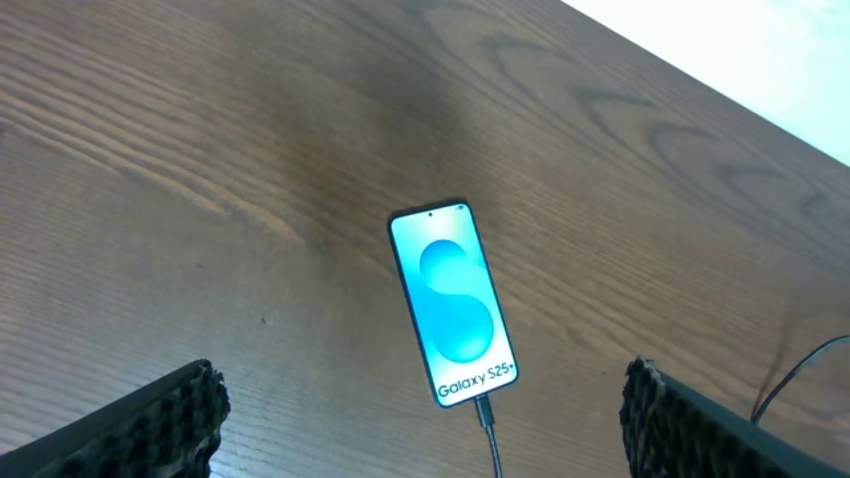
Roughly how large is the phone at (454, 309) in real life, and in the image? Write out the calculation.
Actual span: about 16.2 cm
Opposite edges: (424, 206), (479, 394)
Span in pixels = sqrt((479 - 424)^2 + (394 - 206)^2) = 196 px
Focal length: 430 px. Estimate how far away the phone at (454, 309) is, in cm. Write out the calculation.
Distance from the camera = focal length * actual span / span in pixels = 430 * 16.2 / 196 = 35.5 cm
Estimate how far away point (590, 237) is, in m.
0.418
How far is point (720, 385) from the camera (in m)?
0.432
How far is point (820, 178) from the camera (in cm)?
54.8
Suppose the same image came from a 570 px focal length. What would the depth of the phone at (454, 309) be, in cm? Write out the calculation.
Distance from the camera = focal length * actual span / span in pixels = 570 * 16.2 / 196 = 47.1 cm
